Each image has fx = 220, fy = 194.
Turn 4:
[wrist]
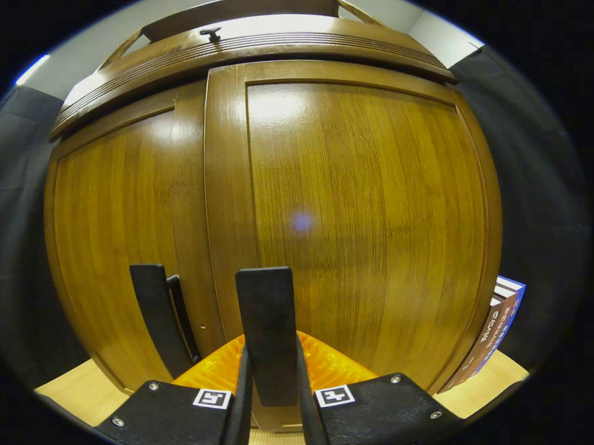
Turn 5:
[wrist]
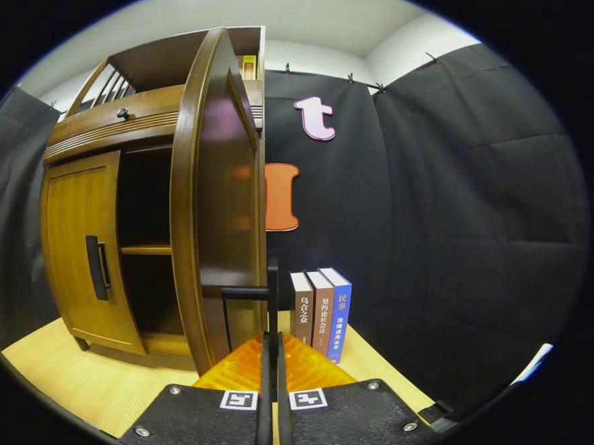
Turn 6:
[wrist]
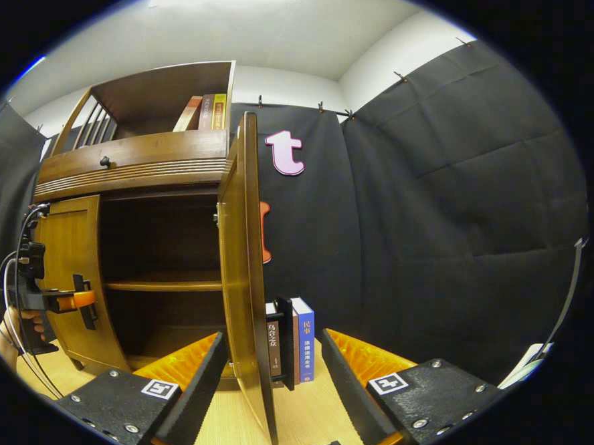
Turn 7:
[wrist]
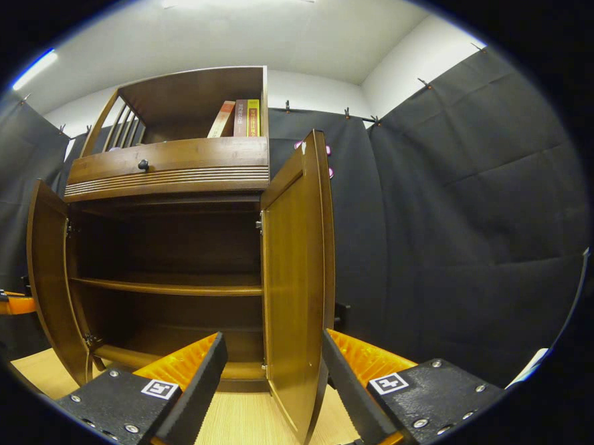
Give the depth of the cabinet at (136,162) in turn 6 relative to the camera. approx. 35.8 centimeters
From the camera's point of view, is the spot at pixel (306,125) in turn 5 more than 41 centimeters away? yes
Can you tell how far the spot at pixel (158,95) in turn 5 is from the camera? approx. 30.4 centimeters
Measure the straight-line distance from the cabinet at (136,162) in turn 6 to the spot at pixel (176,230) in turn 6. approx. 44.7 centimeters
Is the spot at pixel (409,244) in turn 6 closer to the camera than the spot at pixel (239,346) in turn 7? no
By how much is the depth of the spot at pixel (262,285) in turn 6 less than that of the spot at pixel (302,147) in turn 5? 77.3 centimeters
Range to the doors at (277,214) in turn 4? approx. 14.8 centimeters
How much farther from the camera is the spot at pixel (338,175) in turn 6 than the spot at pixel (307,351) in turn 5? 102.4 centimeters
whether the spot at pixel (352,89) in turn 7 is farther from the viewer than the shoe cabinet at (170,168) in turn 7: yes
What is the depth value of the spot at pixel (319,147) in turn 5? approx. 93.5 centimeters
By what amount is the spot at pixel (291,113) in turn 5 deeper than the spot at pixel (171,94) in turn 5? approx. 60.2 centimeters
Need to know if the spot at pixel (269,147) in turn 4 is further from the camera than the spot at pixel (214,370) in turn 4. yes
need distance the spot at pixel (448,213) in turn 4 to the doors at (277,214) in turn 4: approx. 14.8 centimeters
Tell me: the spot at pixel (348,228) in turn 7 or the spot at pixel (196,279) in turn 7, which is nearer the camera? the spot at pixel (196,279) in turn 7
